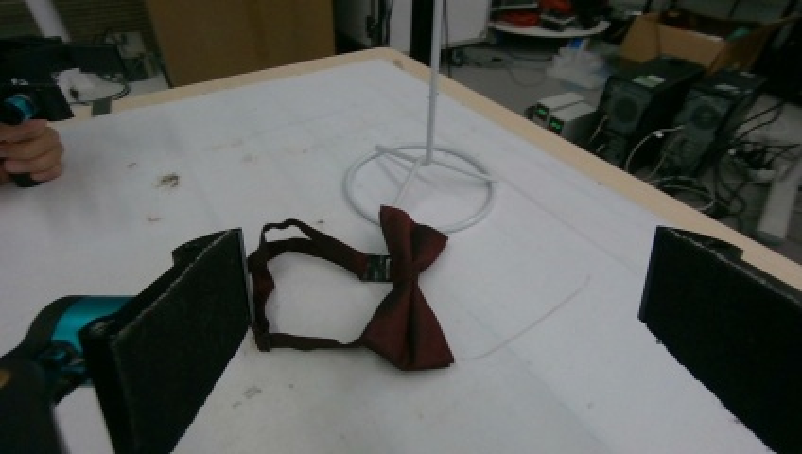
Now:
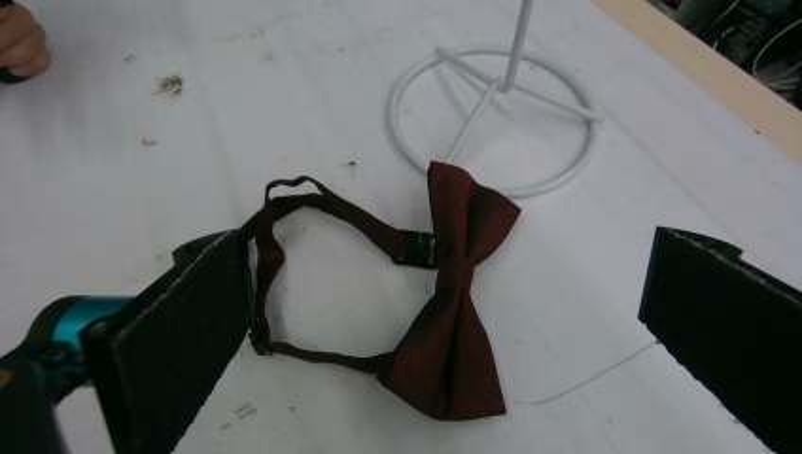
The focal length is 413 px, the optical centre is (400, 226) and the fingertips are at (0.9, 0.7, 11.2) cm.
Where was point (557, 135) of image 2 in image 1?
[467, 193]
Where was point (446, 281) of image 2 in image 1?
[400, 277]
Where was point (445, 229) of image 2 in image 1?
[396, 247]
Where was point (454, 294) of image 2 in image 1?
[407, 284]
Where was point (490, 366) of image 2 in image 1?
[439, 332]
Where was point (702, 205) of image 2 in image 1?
[575, 229]
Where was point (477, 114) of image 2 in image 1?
[408, 183]
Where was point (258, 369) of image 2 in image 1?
[259, 362]
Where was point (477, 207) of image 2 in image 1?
[416, 235]
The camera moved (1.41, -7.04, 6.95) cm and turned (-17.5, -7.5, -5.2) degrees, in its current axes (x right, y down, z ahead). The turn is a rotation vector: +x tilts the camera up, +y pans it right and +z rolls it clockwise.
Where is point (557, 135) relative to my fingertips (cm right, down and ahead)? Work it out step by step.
Match in image 1: (467, 193)
Lens distortion: small
Without the rotation = (467, 193) rotated by (17.5, 7.5, 5.2) degrees = (541, 65)
Shift in y = 65 - 135 = -70 px
Pixels from centre = 65 - 226 = -161 px
Depth = (focal length * move down - pixels from centre * move ahead) / shift = (413 * (-7.04) - (-161) * 6.95) / (-70) = (-2907.52 - (-1118.95)) / (-70) = -1788.57 / (-70) = 25.6 cm
Right of the camera = (x - centre x) * depth / focal length = (557 - 400) * 25.6 / 413 = 9.7 cm
Down from the camera = (y - centre y) * depth / focal length = (135 - 226) * 25.6 / 413 = -5.6 cm
From the fingertips = (right, down, depth) - fingertips = (9.7, -5.6, 25.6) - (0.9, 0.7, 11.2) = (8.8, -6.3, 14.4) cm
Between the fingers? no
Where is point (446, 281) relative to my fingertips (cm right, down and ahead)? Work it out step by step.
Match in image 1: (400, 277)
Lens distortion: small
Without the rotation = (400, 277) rotated by (17.5, 7.5, 5.2) degrees = (456, 152)
Shift in y = 152 - 281 = -129 px
Pixels from centre = 152 - 226 = -74 px
Depth = (focal length * move down - pixels from centre * move ahead) / shift = (413 * (-7.04) - (-74) * 6.95) / (-129) = (-2907.52 - (-514.3)) / (-129) = -2393.22 / (-129) = 18.6 cm
Right of the camera = (x - centre x) * depth / focal length = (446 - 400) * 18.6 / 413 = 2.1 cm
Down from the camera = (y - centre y) * depth / focal length = (281 - 226) * 18.6 / 413 = 2.5 cm
From the fingertips = (right, down, depth) - fingertips = (2.1, 2.5, 18.6) - (0.9, 0.7, 11.2) = (1.2, 1.8, 7.4) cm
Between the fingers? no
